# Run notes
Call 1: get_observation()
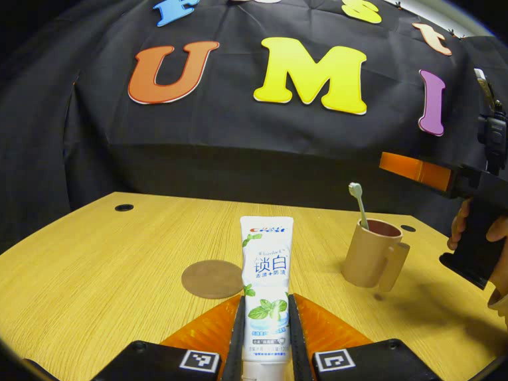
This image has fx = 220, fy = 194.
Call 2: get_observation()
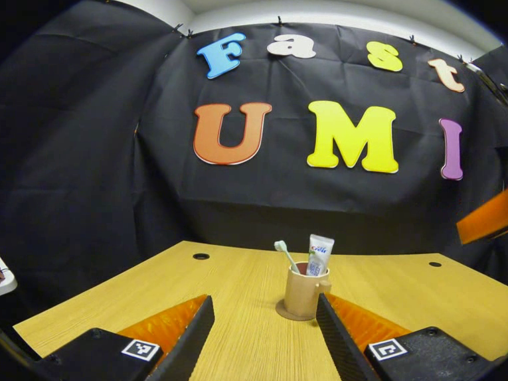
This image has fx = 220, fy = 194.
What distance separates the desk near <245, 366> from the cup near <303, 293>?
I'd say 16.6 centimetres.
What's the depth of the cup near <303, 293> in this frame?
Somewhere near 29.8 centimetres.
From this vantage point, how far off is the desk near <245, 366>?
That's 17.5 centimetres.
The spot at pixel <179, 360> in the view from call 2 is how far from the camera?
Close to 6.3 centimetres.
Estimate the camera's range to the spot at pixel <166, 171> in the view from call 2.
Roughly 71.5 centimetres.
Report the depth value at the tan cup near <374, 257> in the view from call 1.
The camera is 23.7 centimetres from the tan cup near <374, 257> in the view from call 1.
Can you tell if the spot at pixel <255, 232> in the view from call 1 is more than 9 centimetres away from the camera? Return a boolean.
true
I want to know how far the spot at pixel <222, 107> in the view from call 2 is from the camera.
That's 74.4 centimetres.
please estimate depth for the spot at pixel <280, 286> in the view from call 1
The camera is 11.5 centimetres from the spot at pixel <280, 286> in the view from call 1.
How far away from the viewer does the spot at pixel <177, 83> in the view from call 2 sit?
The camera is 74.7 centimetres from the spot at pixel <177, 83> in the view from call 2.
